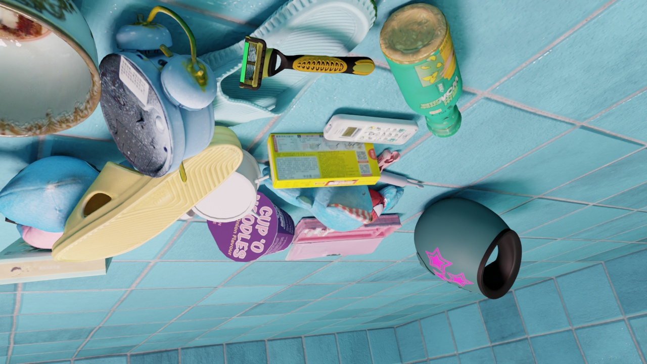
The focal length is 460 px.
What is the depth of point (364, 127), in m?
0.634
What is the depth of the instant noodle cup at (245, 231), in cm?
83.1
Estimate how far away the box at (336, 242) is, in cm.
105.4
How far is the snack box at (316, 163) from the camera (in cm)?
65.1
